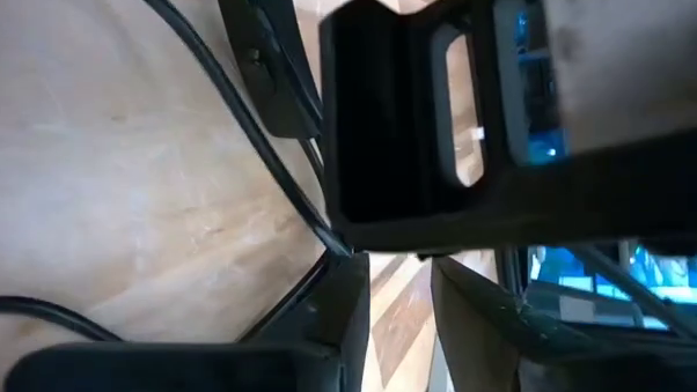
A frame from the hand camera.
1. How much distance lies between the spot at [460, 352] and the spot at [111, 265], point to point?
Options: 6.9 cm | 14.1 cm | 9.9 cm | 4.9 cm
9.9 cm
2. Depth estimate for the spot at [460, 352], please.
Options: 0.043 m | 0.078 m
0.078 m
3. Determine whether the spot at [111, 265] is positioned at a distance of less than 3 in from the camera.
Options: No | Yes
No
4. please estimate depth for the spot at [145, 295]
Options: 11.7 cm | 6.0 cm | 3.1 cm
11.7 cm
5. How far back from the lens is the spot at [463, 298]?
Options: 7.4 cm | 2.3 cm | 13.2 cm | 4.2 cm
7.4 cm
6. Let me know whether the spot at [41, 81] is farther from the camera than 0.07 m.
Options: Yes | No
Yes
